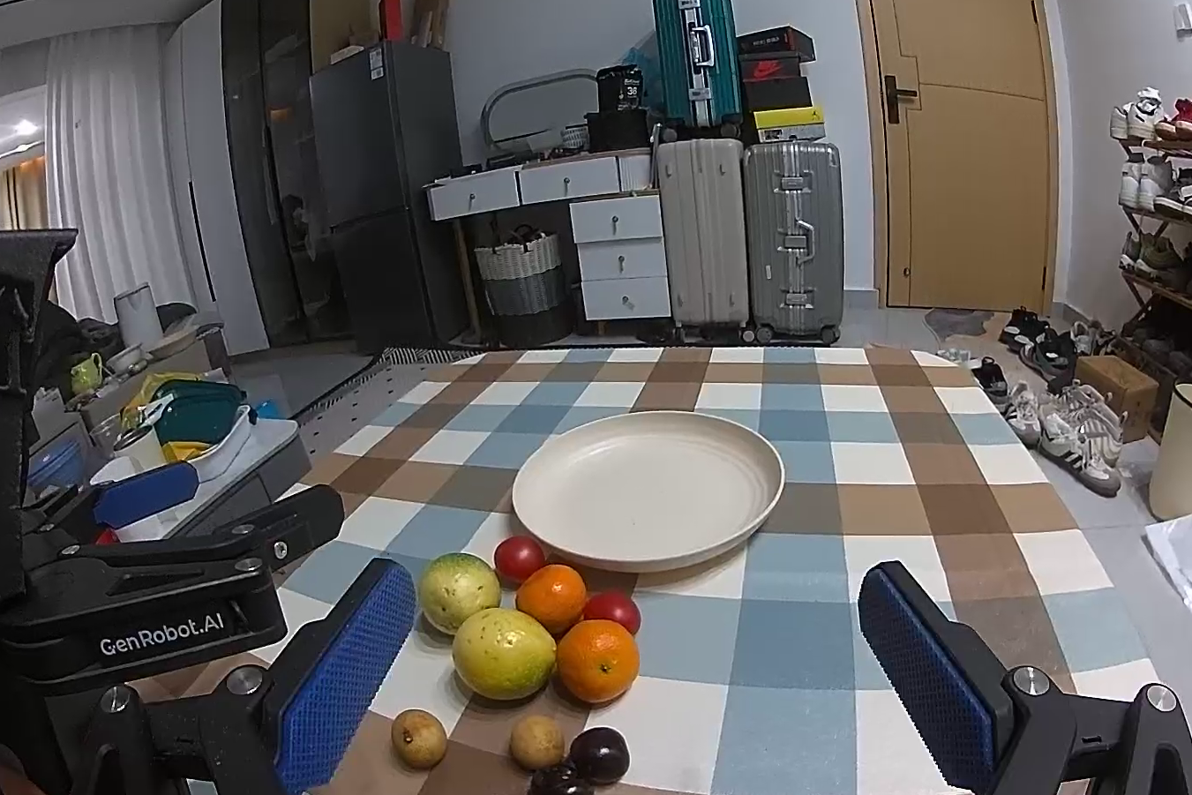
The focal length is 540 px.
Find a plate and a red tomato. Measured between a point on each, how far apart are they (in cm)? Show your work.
Plate: at (643, 491), depth ≈ 41.0 cm
Red tomato: at (613, 607), depth ≈ 27.6 cm
Difference across the image ≈ 4.7 cm
Depth difference = 41.0 − 27.6 = 13.4 cm
Total distance = √(difference across the image² + depth difference²) = √(4.7² + 13.4²) = 14.2 cm
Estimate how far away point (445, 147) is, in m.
2.219
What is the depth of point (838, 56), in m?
1.813
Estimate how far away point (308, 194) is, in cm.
222.4
